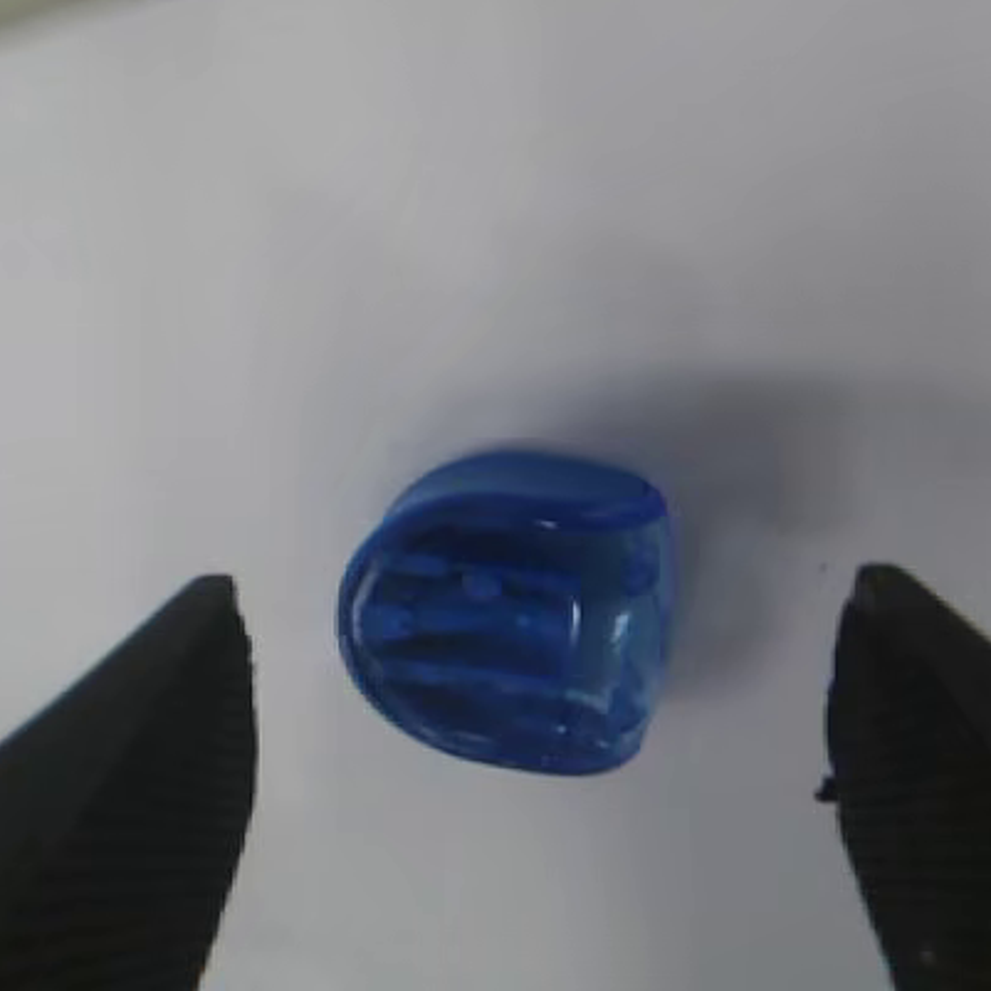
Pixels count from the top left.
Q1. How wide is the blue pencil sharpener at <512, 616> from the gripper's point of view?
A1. About 40mm.

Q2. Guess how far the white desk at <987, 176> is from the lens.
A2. About 145mm.

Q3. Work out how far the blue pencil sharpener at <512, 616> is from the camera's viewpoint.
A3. About 148mm.

